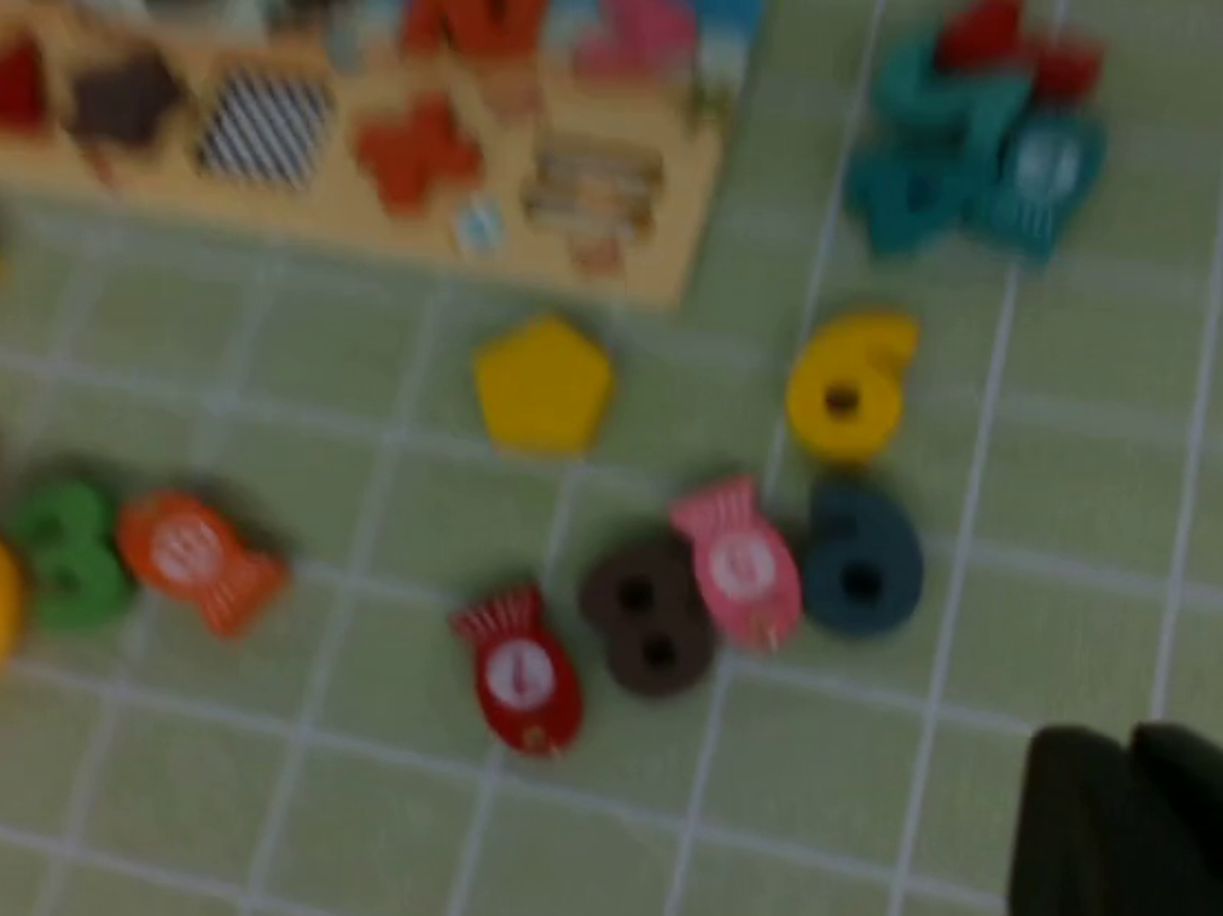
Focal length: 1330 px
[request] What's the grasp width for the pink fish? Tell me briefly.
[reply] The breadth of the pink fish is about 2.5 cm.
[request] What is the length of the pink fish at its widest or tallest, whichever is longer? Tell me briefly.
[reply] In the real world, the longest dimension of the pink fish is about 4.4 cm.
